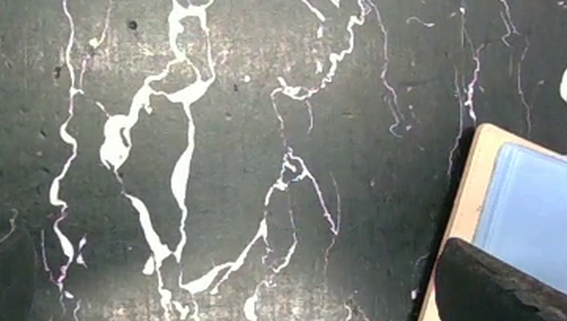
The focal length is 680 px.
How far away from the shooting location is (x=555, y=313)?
10.0 cm

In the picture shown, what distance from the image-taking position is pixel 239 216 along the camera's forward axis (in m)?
0.273

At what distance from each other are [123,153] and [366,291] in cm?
11.9

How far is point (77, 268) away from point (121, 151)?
47 millimetres

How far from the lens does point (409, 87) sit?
0.981ft

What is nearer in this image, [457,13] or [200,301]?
[200,301]

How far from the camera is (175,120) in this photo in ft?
0.865

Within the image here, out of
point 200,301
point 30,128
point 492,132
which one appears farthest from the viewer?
point 492,132

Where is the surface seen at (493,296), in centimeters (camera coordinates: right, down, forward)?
(3.6, 2.3, 11.7)

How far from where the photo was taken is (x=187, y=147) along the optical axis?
0.265 m

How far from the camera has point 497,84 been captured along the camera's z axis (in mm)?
315

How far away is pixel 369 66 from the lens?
11.52 inches

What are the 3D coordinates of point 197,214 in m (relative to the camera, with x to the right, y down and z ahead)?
(-0.034, 0.021, 0.267)

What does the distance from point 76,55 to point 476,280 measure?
0.179 meters

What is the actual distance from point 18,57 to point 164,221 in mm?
82

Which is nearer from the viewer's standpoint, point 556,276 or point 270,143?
point 270,143

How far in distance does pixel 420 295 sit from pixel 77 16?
0.185 m

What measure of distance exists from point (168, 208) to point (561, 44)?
0.657ft

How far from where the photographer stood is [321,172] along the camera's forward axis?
285 millimetres

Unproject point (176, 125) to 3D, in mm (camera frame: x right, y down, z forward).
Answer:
(-42, -14, 264)

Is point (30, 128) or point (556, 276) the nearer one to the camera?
point (30, 128)

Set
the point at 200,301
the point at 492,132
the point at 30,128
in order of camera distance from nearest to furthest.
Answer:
the point at 30,128
the point at 200,301
the point at 492,132

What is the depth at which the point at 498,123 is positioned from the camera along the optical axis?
315 mm
